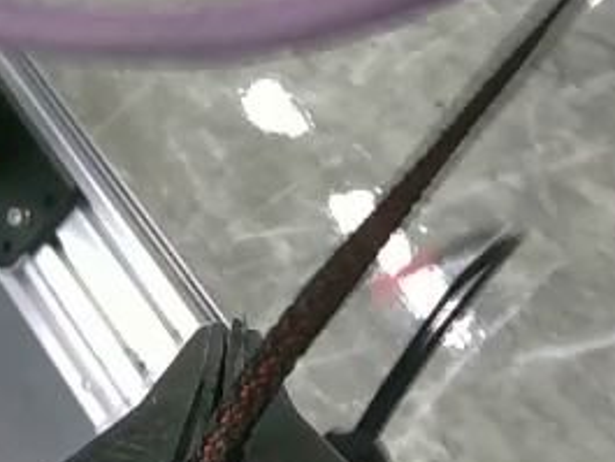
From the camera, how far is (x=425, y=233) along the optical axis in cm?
43.4

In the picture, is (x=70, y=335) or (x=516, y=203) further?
(x=70, y=335)

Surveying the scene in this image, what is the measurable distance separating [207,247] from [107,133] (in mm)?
92

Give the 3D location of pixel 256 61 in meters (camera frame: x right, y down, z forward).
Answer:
(-0.027, -0.088, 0.473)

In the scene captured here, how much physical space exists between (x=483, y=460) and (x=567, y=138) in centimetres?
15.0

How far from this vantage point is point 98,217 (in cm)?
51.0

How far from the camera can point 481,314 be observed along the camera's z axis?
0.421 meters

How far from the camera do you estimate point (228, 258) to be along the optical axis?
0.476m

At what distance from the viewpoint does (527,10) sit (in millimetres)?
418

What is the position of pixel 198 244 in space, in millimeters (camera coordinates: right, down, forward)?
(-58, 7, 484)

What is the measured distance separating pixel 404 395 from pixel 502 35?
0.568ft

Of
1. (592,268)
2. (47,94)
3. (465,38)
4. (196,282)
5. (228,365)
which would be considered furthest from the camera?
(47,94)

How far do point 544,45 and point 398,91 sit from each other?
0.231ft

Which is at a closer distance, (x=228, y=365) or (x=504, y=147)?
(x=228, y=365)

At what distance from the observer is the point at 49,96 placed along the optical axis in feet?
1.733

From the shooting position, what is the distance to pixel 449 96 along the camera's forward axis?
432 millimetres

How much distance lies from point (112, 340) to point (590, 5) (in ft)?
0.978

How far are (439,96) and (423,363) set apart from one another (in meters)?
0.126

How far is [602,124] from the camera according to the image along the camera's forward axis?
40.3 cm

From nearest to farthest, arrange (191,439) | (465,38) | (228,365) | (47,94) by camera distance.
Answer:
1. (191,439)
2. (228,365)
3. (465,38)
4. (47,94)

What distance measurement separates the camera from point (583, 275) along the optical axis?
1.326ft

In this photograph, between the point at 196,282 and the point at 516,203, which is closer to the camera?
the point at 516,203

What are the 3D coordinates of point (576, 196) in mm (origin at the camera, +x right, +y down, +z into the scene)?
(118, -15, 406)
